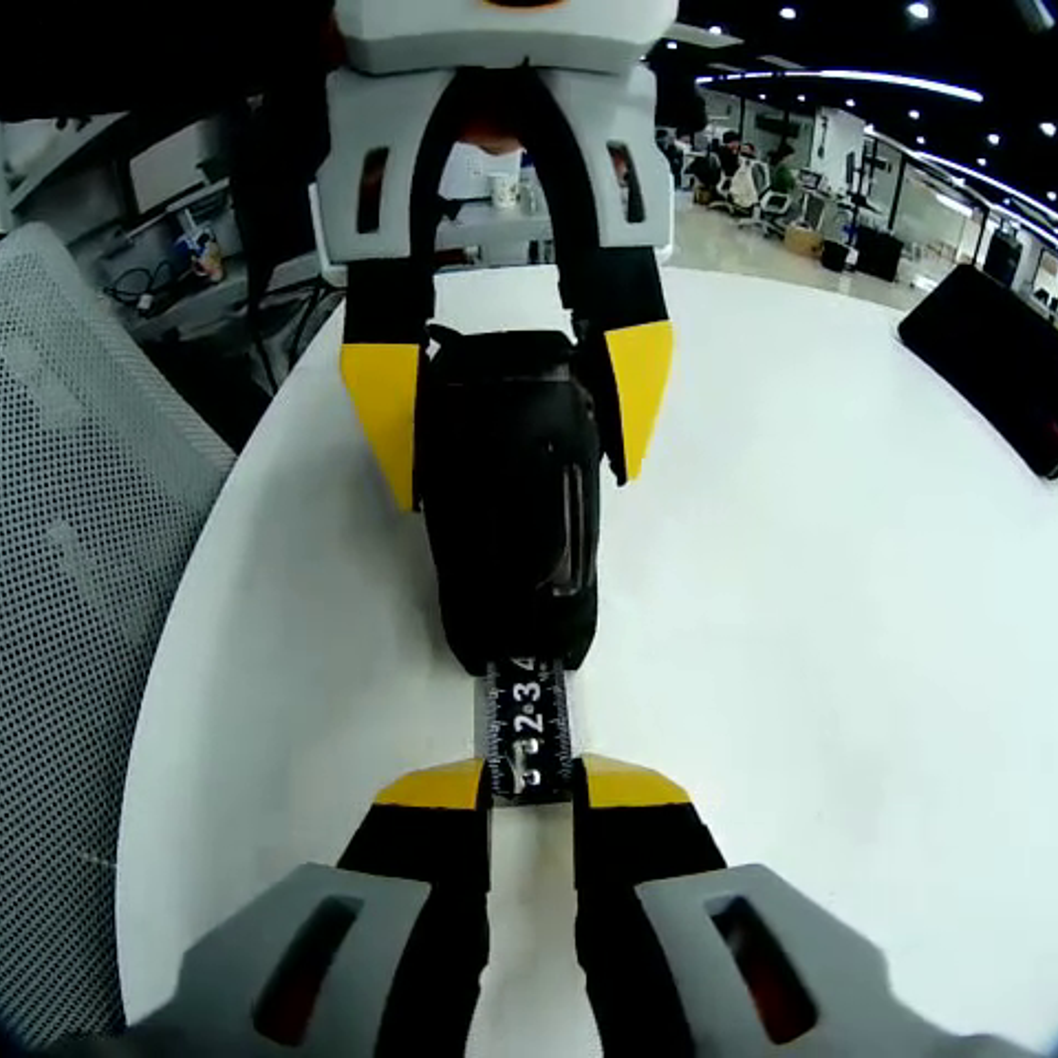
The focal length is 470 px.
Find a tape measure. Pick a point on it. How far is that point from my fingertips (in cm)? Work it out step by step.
Where the fingertips would meet: pixel (534, 754), depth ≈ 12.5 cm
Tape measure: pixel (527, 699), depth ≈ 12.8 cm
Ahead = object depth - fingertip depth = 12.8 - 12.5 = 0.3 cm
Right of the fingertips ≈ -0.2 cm
Down from the fingertips ≈ -1.6 cm
Distance = √(ahead² + right² + down²) = √(0.3² + (-0.2)² + (-1.6)²) = 1.6 cm
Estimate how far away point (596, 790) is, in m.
0.084
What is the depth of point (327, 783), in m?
0.121
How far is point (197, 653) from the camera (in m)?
0.151
